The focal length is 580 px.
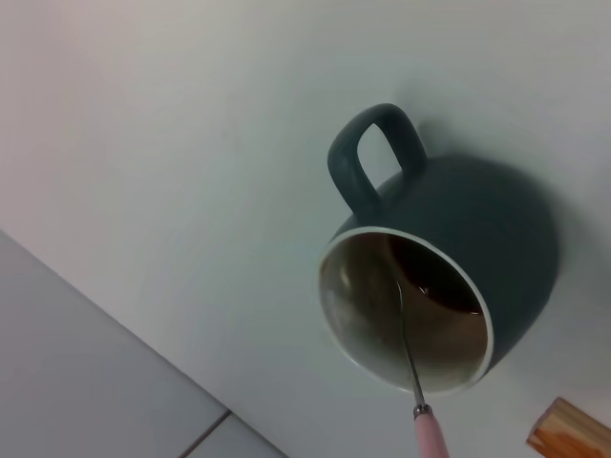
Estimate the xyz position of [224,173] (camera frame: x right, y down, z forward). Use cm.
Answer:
(-4.9, -3.9, 38.6)

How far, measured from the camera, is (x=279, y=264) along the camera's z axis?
392 millimetres

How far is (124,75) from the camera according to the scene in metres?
0.405

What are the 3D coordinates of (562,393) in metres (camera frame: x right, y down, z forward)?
(0.138, 0.085, 0.307)

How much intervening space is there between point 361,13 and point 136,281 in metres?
0.313

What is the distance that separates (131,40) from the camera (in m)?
0.387

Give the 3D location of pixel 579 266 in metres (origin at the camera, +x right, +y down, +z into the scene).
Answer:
(0.131, 0.016, 0.274)

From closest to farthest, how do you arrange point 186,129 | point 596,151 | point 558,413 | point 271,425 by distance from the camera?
point 596,151 < point 558,413 < point 186,129 < point 271,425

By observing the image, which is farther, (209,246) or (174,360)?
(174,360)

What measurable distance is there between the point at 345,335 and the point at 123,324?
1.119 feet

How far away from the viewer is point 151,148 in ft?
1.377

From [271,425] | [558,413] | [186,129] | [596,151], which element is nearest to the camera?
[596,151]

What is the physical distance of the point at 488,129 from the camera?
0.272 m

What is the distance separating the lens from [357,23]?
0.948 ft

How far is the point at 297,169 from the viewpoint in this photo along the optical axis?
349mm

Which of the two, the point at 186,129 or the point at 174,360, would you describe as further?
the point at 174,360

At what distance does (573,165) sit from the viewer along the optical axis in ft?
0.844

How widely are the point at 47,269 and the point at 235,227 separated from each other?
0.946ft

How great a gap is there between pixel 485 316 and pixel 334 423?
0.243 meters

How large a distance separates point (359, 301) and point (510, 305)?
0.073 metres

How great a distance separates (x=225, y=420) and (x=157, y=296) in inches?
4.82

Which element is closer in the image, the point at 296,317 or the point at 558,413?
the point at 558,413

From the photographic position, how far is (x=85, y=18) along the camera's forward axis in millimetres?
404
